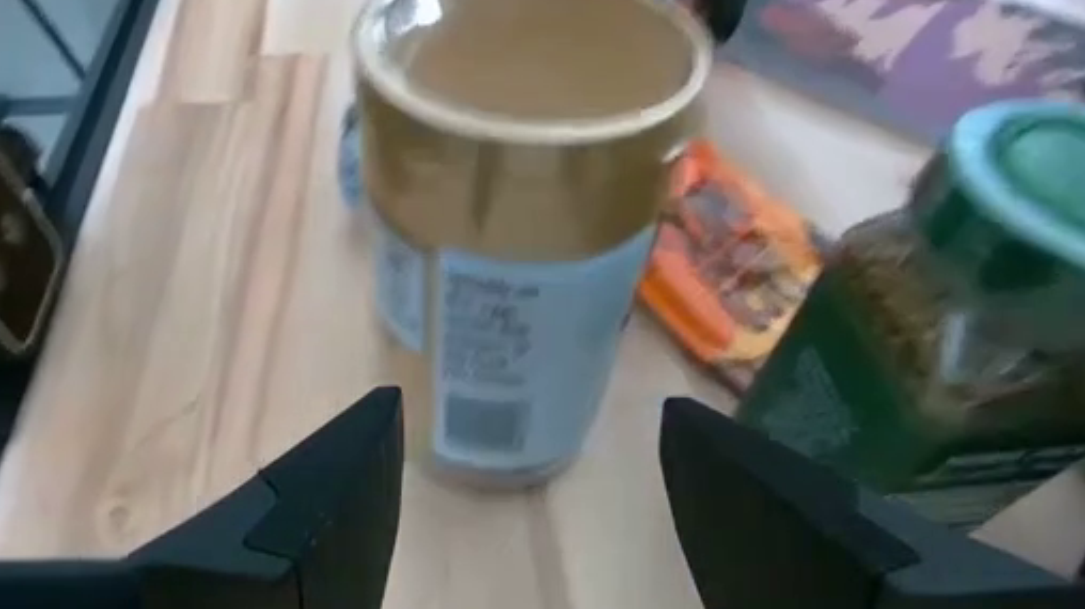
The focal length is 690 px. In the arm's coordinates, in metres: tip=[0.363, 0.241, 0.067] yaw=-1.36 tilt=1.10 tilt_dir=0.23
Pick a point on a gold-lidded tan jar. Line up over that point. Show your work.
Gold-lidded tan jar: pixel (513, 216)
Where the gripper would land: (526, 588)
Error right in the image ≈ -0.004 m
Error up in the image ≈ 0.019 m
Image right, in the arm's axes = (cos(yaw), sin(yaw)) = (cos(-1.36), sin(-1.36)) = (0.209, -0.978)
Image up, in the arm's axes = (-sin(yaw), cos(yaw)) = (0.978, 0.209)
Move = error right × image right + error up × image up = -0.004 × (0.209, -0.978) + 0.019 × (0.978, 0.209) = (0.018, 0.008) m
New position = tip + move = (0.363, 0.241) + (0.018, 0.008) = (0.381, 0.249) m
Distance to move = √(0.018² + 0.008²) = 0.01970 m
Lined up before the move (within 0.02 m)? 0.01970 < 0.02, so yes
